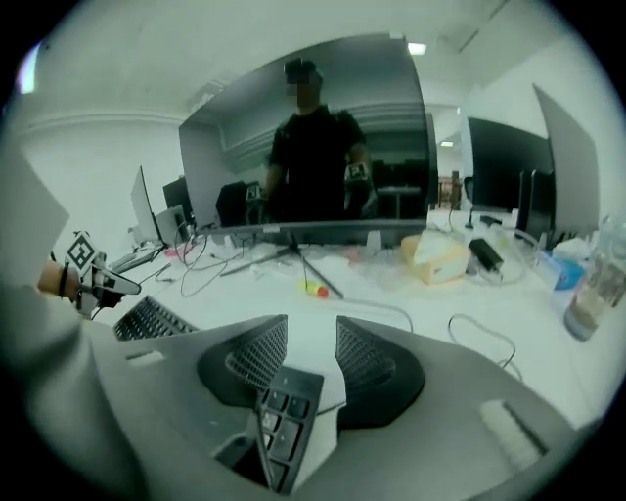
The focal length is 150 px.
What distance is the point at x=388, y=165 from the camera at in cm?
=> 20.7 cm
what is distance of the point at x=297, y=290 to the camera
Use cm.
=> 28.6 cm
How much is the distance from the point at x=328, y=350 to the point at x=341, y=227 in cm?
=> 20.5 cm
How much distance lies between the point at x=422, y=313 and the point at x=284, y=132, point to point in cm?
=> 38.7 cm
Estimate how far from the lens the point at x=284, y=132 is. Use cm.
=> 23.2 cm
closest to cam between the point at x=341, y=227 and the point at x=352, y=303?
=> The point at x=352, y=303
